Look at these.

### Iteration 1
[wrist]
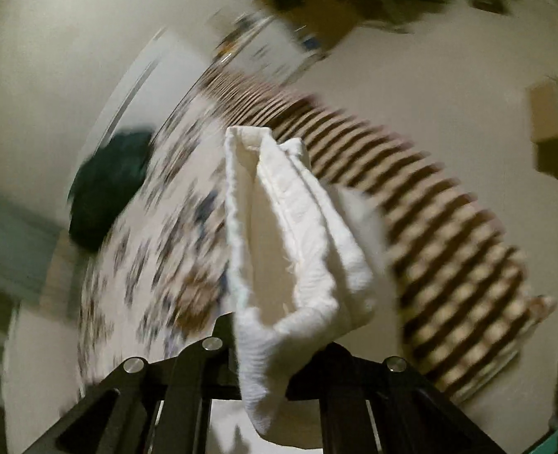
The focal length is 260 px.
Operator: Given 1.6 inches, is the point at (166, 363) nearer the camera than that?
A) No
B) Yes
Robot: A

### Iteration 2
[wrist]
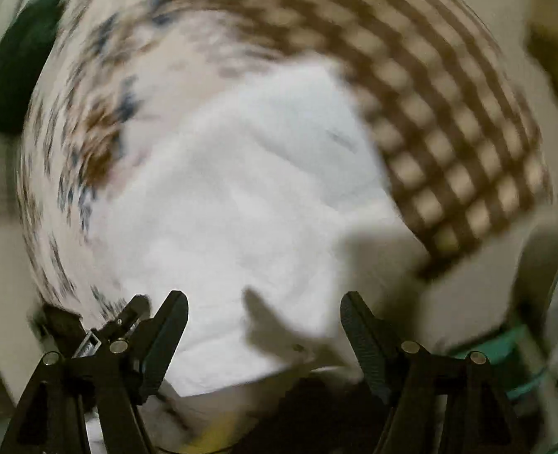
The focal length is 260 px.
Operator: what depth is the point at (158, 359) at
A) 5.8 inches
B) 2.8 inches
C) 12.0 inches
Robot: B
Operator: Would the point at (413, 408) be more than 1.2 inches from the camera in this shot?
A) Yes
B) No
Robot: A
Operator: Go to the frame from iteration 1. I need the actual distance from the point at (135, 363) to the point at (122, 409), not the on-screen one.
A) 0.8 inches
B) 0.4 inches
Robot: A
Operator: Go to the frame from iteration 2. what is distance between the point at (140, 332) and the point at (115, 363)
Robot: 0.7 inches
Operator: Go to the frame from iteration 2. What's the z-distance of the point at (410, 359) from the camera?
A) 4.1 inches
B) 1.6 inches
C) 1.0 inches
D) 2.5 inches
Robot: D
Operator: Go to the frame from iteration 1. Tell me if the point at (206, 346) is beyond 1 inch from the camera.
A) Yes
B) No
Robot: A
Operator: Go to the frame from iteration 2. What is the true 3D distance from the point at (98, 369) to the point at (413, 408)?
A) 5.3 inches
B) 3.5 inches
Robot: B
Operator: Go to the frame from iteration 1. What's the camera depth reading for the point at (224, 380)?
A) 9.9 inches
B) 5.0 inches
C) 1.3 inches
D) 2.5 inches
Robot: D
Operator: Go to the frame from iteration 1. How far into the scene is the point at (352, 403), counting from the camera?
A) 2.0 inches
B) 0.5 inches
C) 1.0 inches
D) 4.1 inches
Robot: A
